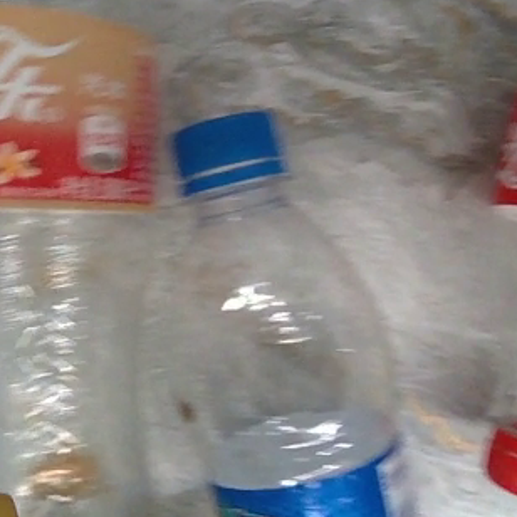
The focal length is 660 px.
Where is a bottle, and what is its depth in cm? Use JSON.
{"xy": [284, 368], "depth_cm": 17.2}
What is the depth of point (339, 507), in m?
0.17
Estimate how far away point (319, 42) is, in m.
0.21
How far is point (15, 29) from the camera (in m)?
0.15
